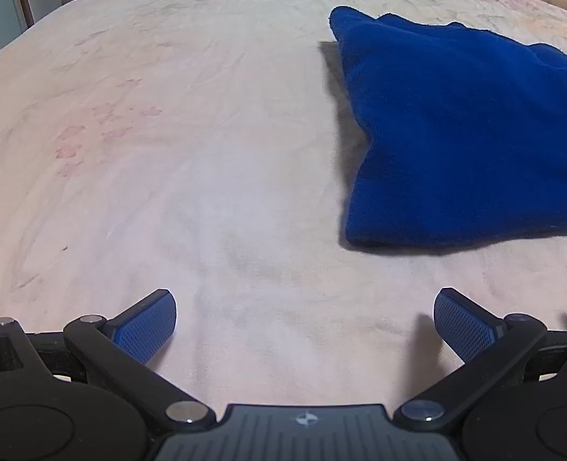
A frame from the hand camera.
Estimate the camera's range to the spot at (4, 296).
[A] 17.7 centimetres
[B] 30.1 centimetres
[A]
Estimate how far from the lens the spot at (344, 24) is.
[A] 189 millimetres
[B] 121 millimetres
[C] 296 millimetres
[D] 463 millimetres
[C]
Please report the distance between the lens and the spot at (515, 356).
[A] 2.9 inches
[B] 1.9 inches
[A]
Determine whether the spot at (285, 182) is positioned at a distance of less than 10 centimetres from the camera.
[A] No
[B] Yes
[A]
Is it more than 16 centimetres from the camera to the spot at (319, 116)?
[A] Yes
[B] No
[A]
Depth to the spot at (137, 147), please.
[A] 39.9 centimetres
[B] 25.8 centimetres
[B]
